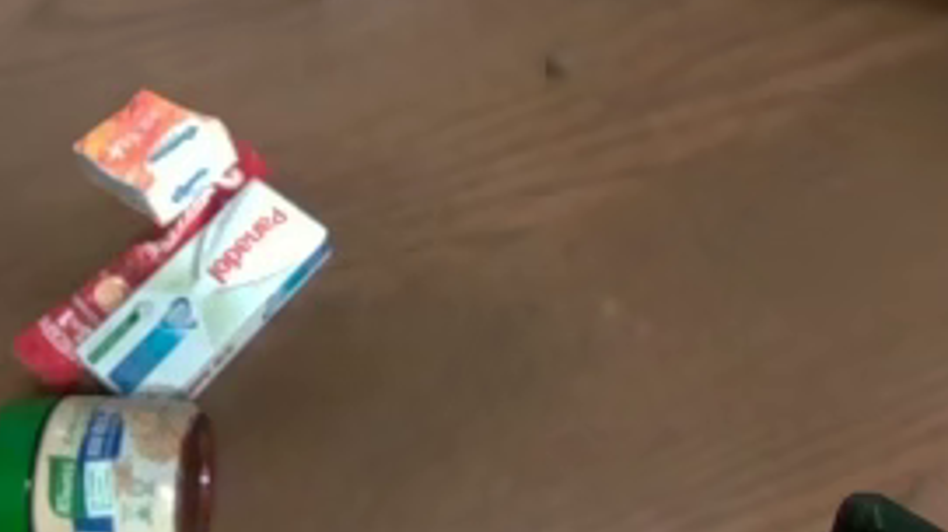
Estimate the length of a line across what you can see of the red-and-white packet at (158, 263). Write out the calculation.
Real span ≈ 14.7 cm
Edges: (32, 374), (264, 171)
Span in the image = sqrt((264 - 32)^2 + (374 - 171)^2) = 308 px
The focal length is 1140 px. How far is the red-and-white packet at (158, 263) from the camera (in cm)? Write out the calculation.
Depth = focal length * real span / span in the image = 1140 * 14.7 / 308 = 54.4 cm
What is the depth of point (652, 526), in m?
0.483
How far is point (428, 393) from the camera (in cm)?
52.4
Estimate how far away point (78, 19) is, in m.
0.665
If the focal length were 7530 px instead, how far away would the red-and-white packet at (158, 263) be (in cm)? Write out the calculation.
Depth = focal length * real span / span in the image = 7530 * 14.7 / 308 = 359.4 cm
